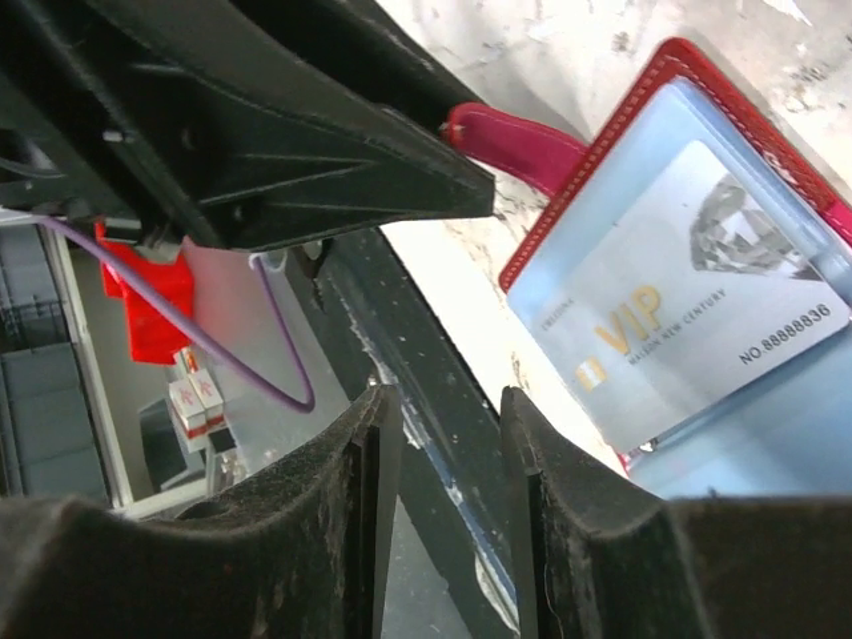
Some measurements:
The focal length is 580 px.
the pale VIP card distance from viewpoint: 5.9 inches
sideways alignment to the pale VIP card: right by 2.5 inches
